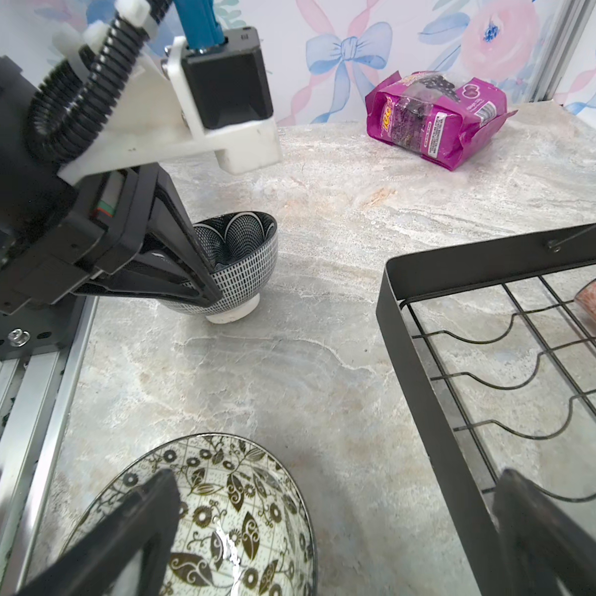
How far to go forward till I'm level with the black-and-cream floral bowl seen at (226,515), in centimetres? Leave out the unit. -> 6.7
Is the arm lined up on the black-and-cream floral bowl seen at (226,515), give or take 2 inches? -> no
